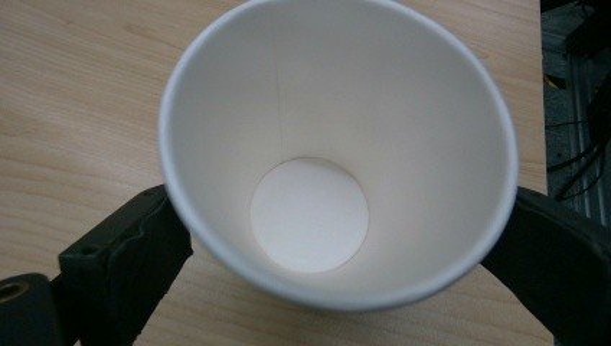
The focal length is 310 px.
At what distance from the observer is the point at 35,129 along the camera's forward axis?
0.172 meters

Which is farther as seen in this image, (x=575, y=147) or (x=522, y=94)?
(x=575, y=147)

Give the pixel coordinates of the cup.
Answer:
(339, 144)

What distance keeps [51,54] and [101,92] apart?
0.047 metres

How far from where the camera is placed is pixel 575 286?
6.2 cm

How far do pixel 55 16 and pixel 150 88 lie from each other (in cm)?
9.1

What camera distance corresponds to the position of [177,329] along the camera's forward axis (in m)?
0.138

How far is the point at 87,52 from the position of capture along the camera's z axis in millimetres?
196

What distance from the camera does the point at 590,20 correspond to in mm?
997

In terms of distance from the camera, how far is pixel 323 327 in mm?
143

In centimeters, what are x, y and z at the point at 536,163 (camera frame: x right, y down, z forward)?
(13.9, -0.5, 18.7)

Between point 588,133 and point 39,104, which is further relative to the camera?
point 588,133

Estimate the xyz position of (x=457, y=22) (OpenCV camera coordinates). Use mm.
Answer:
(114, -112, 232)

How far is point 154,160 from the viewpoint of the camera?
17.0cm

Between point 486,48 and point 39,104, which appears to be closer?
point 39,104

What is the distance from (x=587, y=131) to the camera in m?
0.933

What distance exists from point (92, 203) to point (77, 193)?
10mm

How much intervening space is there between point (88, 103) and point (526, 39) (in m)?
0.300
